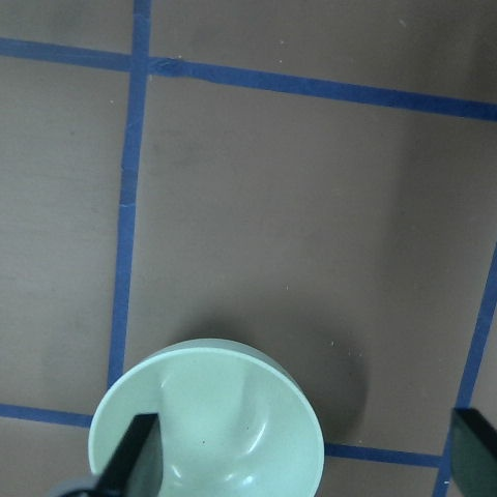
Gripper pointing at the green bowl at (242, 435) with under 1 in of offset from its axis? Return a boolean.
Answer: false
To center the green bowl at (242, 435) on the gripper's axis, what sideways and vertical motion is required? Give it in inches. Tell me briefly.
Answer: You'd move 1.1 in left and 3.5 in down.
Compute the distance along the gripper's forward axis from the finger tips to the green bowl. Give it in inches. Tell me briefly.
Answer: 6.4 in forward.
